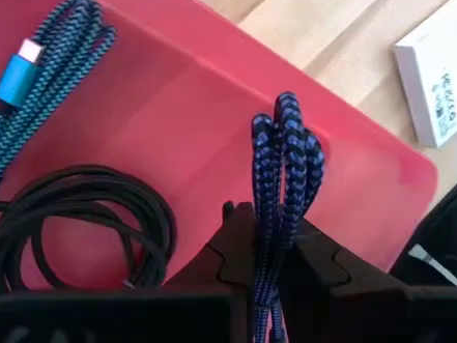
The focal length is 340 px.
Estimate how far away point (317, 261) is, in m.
0.067
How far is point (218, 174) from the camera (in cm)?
18.9
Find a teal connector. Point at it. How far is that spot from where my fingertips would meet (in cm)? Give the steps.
Where the fingertips would meet: at (263, 218), depth ~ 11.0 cm
Teal connector: at (15, 85), depth ~ 12.0 cm
Ahead = object depth - fingertip depth = 12.0 - 11.0 = 1.0 cm
Right of the fingertips ~ -8.9 cm
Down from the fingertips ~ -4.6 cm
Straight-line distance = sqrt(ahead**2 + right**2 + down**2) = sqrt(1.0**2 + (-8.9)**2 + (-4.6)**2) = 10.1 cm
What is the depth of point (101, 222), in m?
0.149
